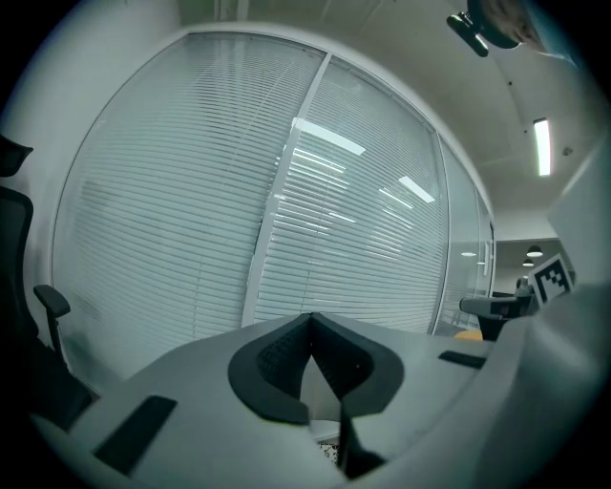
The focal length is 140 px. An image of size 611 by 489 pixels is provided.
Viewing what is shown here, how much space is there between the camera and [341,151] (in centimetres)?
52.6

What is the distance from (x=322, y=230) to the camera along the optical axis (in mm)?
495

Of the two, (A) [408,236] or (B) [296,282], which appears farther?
(A) [408,236]

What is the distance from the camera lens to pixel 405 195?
642 mm

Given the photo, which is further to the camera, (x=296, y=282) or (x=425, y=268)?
(x=425, y=268)

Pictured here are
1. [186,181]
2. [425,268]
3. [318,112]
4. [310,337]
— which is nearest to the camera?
[310,337]

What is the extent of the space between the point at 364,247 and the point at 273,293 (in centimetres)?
37.9

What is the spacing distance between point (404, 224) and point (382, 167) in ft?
0.98

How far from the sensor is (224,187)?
1.323 feet

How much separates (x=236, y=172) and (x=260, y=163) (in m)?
0.08

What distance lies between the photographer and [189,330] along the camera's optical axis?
351 mm

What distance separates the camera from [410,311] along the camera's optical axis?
647 millimetres

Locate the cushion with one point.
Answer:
(327, 451)

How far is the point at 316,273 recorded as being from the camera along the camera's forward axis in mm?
486

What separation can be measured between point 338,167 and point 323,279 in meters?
0.43

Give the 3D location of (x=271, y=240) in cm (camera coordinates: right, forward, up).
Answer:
(-11.0, 44.5, 1.2)

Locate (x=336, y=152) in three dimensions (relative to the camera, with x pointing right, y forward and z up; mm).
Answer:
(120, 518, 370)

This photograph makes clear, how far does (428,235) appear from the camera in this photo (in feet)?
2.31
